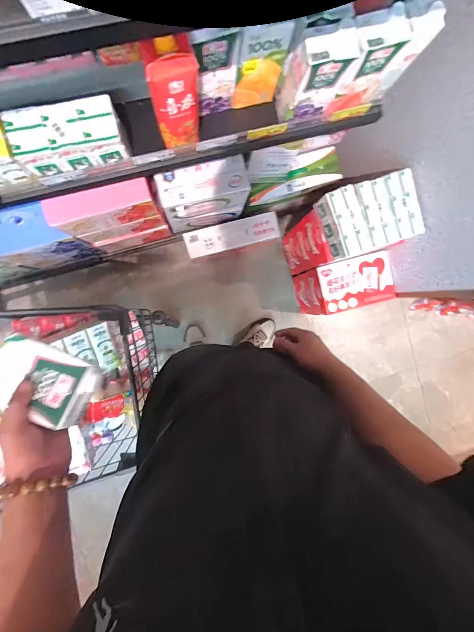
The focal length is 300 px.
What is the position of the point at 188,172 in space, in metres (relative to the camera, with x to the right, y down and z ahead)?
(-0.141, -0.415, 0.858)

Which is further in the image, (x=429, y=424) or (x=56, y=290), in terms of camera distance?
(x=429, y=424)

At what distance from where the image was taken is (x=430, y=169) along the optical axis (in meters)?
0.800

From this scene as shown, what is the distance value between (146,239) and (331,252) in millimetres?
676

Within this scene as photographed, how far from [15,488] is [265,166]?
948 mm

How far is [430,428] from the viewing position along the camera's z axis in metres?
1.443

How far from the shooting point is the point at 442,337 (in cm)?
144.4

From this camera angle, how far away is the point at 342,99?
2.042ft

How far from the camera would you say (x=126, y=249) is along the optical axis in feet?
3.781

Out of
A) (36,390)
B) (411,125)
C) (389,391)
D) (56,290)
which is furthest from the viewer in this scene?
(389,391)

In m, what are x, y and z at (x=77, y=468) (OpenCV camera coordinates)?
(-0.333, 0.318, 0.619)

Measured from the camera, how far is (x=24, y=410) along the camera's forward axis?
0.382 m

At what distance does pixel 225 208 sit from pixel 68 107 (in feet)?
1.811

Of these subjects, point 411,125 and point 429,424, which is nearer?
point 411,125

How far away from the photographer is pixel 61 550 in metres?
0.356

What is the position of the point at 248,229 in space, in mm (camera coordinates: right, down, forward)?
(42, -320, 1097)

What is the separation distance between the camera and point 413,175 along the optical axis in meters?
0.848

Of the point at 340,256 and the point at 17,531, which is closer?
the point at 17,531

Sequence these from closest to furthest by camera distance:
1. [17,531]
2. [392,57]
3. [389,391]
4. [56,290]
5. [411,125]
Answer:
[17,531]
[392,57]
[411,125]
[56,290]
[389,391]

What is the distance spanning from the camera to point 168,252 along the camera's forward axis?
4.212ft

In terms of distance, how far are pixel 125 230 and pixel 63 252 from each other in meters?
0.261

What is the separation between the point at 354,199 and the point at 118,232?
0.745 meters

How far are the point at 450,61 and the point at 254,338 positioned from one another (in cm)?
99.9
